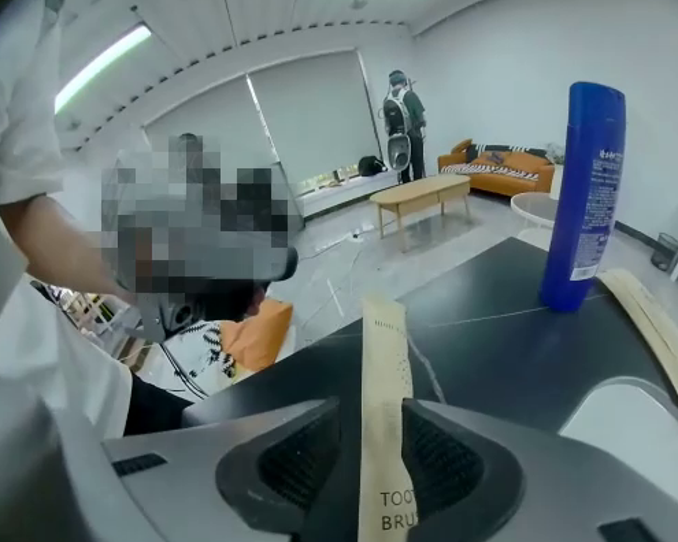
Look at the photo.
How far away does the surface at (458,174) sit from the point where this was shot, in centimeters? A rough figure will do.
About 255 centimeters.
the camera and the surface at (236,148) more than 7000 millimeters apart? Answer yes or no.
No.
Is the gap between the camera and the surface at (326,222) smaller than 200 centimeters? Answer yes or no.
No.
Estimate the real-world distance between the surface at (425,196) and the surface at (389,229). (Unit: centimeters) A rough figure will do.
That's roughly 72 centimeters.
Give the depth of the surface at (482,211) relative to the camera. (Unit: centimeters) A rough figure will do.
That's 206 centimeters.
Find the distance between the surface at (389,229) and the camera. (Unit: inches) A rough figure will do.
90 inches or so.
